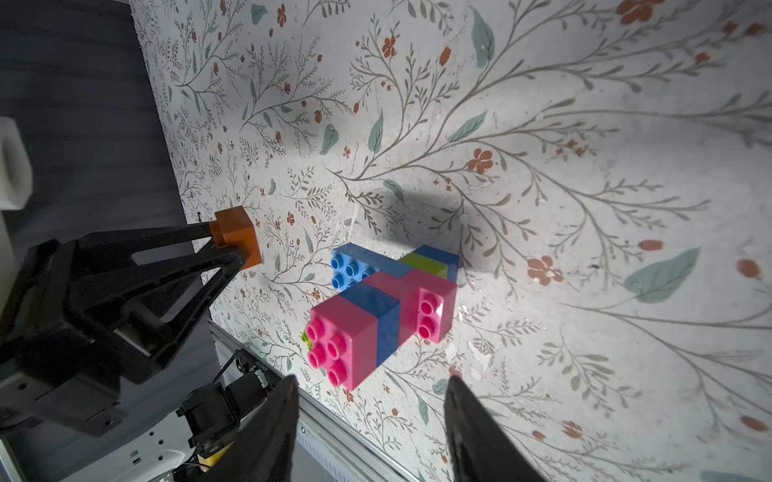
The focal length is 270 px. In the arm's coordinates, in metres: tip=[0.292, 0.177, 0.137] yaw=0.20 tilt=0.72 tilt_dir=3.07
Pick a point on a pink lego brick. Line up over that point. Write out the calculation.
Pink lego brick: at (400, 290)
Spot straight below the gripper: (495, 271)
Gap right in the image ~ -0.032 m
Gap up in the image ~ 0.002 m
Image right, in the arm's axes = (cos(yaw), sin(yaw)) = (cos(0.20), sin(0.20)) = (0.980, 0.199)
Image up, in the arm's axes = (-sin(yaw), cos(yaw)) = (-0.199, 0.980)
Move = gap right * image right + gap up * image up = -0.032 * (0.980, 0.199) + 0.002 * (-0.199, 0.980) = (-0.032, -0.004) m
Goal = tip + move = (0.292, 0.177) + (-0.032, -0.004) = (0.260, 0.173) m
Distance to move = sqrt((-0.032)**2 + (-0.004)**2) = 0.032 m
Lined up to begin with (within 0.02 m)? 0.032 >= 0.02, so no
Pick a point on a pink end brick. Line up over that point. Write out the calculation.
Pink end brick: at (341, 330)
Spot straight below the gripper: (495, 271)
Gap right in the image ~ -0.034 m
Gap up in the image ~ 0.000 m
Image right, in the arm's axes = (cos(yaw), sin(yaw)) = (cos(0.20), sin(0.20)) = (0.980, 0.199)
Image up, in the arm's axes = (-sin(yaw), cos(yaw)) = (-0.199, 0.980)
Move = gap right * image right + gap up * image up = -0.034 * (0.980, 0.199) + 0.000 * (-0.199, 0.980) = (-0.033, -0.007) m
Goal = tip + move = (0.292, 0.177) + (-0.033, -0.007) = (0.259, 0.170) m
Distance to move = sqrt((-0.033)**2 + (-0.007)**2) = 0.034 m
Lined up to begin with (within 0.02 m)? 0.034 >= 0.02, so no
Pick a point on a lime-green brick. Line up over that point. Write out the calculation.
Lime-green brick: at (414, 260)
Spot straight below the gripper: (495, 271)
Gap right in the image ~ -0.048 m
Gap up in the image ~ 0.005 m
Image right, in the arm's axes = (cos(yaw), sin(yaw)) = (cos(0.20), sin(0.20)) = (0.980, 0.199)
Image up, in the arm's axes = (-sin(yaw), cos(yaw)) = (-0.199, 0.980)
Move = gap right * image right + gap up * image up = -0.048 * (0.980, 0.199) + 0.005 * (-0.199, 0.980) = (-0.048, -0.005) m
Goal = tip + move = (0.292, 0.177) + (-0.048, -0.005) = (0.244, 0.172) m
Distance to move = sqrt((-0.048)**2 + (-0.005)**2) = 0.048 m
Lined up to begin with (within 0.02 m)? 0.048 >= 0.02, so no
